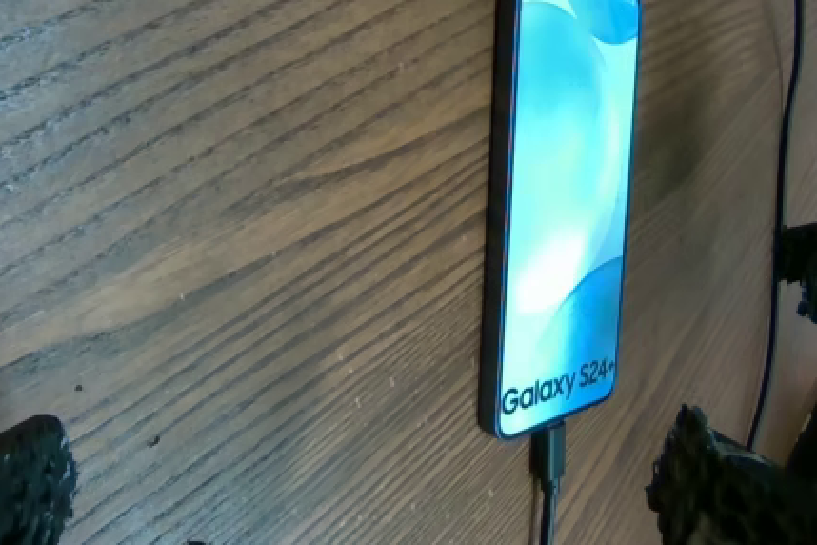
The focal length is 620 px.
Q1. Under 8.2 centimeters from my fingertips to the phone at x=568, y=23? Answer in JSON.
A1. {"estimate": false}

